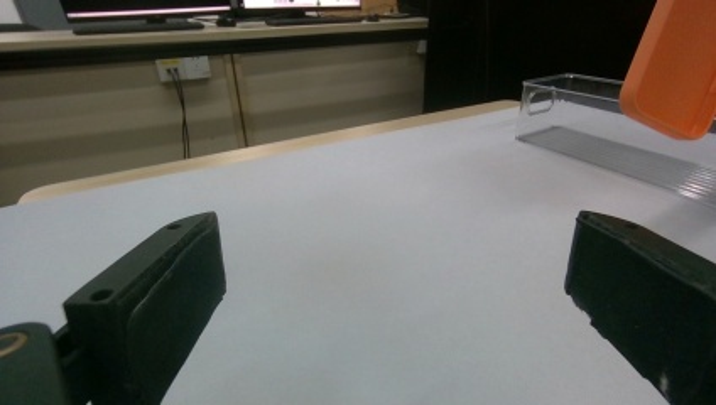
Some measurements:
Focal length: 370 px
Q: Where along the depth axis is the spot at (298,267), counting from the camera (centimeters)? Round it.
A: 25 cm.
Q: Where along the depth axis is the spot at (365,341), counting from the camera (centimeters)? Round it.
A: 20 cm.
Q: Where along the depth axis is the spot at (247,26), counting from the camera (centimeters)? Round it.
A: 147 cm.
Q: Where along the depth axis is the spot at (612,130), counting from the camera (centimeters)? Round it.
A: 40 cm.
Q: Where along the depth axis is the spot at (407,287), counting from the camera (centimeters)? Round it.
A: 23 cm.
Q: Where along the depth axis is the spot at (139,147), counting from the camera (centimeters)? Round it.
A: 129 cm.
